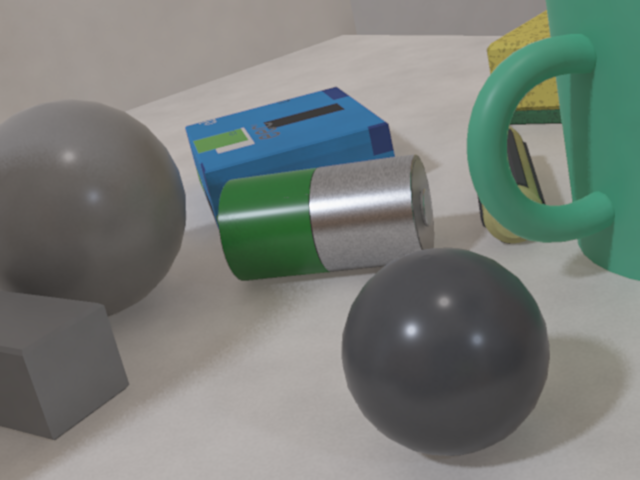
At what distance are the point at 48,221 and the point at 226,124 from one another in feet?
0.492

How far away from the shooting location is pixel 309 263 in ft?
0.993

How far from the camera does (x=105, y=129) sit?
0.958 ft

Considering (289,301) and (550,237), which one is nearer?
(550,237)

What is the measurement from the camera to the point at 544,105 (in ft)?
1.337

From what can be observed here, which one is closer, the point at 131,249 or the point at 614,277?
the point at 614,277

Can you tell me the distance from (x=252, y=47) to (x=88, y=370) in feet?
1.483

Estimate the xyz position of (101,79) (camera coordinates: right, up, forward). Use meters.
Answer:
(-0.136, 0.100, 0.618)

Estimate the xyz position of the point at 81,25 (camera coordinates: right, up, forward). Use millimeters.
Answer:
(-145, 131, 605)

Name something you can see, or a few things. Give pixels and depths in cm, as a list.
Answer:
- ball (445, 351): 18.5 cm

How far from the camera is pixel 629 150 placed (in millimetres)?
250

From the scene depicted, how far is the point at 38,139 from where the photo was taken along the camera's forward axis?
11.24 inches

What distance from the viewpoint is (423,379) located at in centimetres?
18.6

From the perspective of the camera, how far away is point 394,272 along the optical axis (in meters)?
0.198

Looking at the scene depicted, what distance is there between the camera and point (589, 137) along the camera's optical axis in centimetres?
26.1

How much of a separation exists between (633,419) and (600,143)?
81 millimetres

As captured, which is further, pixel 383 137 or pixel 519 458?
pixel 383 137
